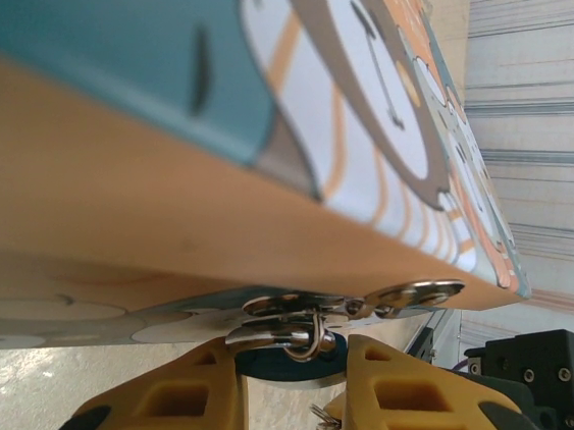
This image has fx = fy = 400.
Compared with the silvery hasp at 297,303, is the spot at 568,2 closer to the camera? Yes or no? no
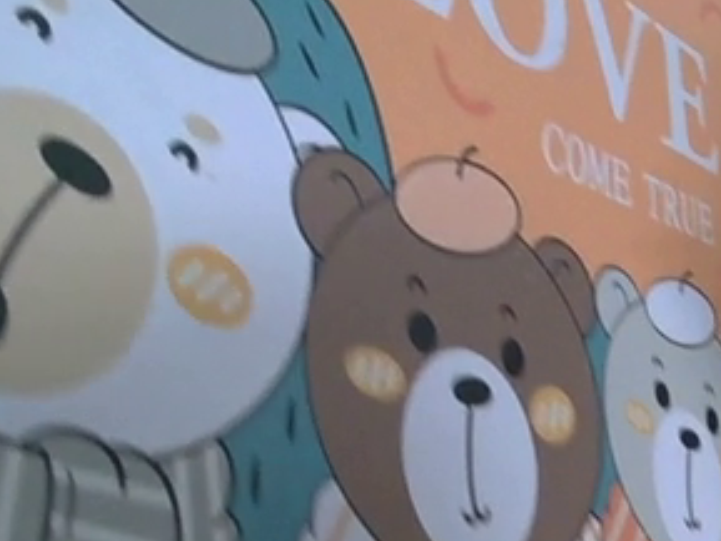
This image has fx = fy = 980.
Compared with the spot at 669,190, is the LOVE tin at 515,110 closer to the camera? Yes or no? yes
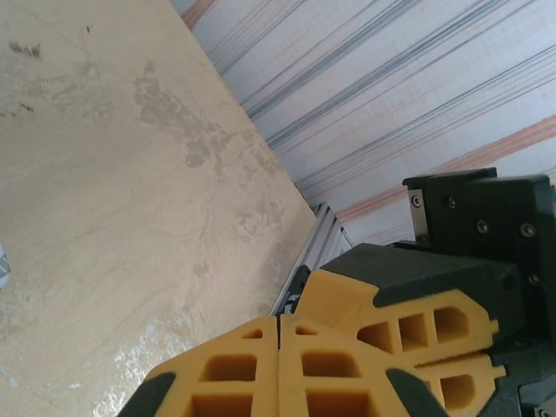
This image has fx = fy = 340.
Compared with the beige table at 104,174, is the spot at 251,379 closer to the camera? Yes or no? yes
